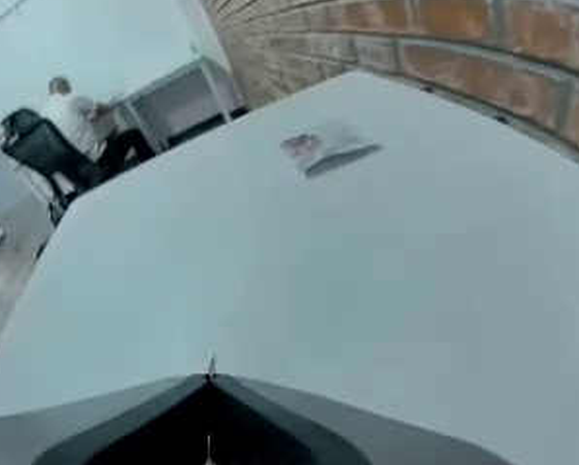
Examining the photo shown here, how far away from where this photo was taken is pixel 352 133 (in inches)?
12.80

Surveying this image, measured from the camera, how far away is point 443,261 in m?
0.180

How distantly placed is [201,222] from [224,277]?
0.283 feet

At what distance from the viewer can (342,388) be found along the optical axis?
14.0 centimetres

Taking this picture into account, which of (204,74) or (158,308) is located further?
(204,74)

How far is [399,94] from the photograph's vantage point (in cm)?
37.3

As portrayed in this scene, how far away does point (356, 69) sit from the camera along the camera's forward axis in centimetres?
50.6

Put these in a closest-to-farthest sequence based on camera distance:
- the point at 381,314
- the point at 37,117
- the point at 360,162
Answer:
the point at 381,314, the point at 360,162, the point at 37,117

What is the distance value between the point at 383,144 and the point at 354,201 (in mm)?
90

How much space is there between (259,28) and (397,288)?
1108 millimetres

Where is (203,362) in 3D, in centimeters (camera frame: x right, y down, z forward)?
(-5.1, 8.2, 16.6)

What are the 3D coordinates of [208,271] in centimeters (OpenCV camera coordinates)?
(-6.4, 3.1, 22.6)

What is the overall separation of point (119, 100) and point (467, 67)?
2666 millimetres

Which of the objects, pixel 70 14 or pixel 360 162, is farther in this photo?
pixel 70 14

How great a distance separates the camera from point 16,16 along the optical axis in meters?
1.584

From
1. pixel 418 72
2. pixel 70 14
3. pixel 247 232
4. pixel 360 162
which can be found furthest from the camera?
pixel 70 14

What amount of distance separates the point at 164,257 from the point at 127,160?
2136 millimetres

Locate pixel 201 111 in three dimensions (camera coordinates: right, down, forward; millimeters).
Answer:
(-873, -1265, 2806)

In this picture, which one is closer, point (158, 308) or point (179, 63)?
point (158, 308)

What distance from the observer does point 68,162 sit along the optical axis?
1.436m

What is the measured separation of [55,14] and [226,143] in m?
3.016

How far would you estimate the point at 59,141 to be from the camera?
50.34 inches

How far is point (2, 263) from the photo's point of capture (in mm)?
2219
